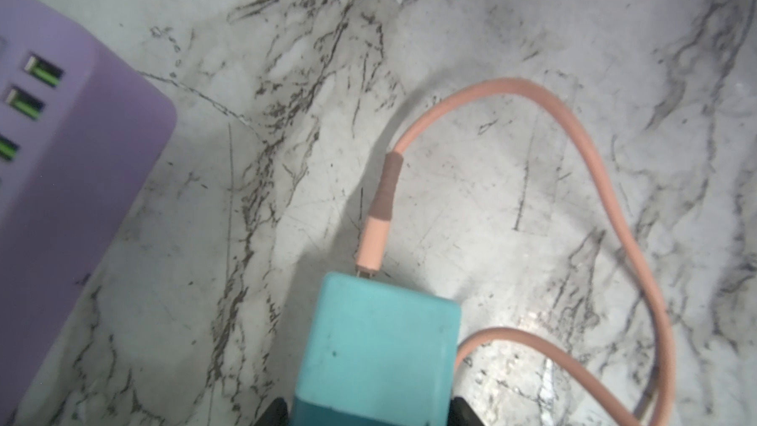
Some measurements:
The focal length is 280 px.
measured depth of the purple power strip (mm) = 71
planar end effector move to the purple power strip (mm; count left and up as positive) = +80, +89
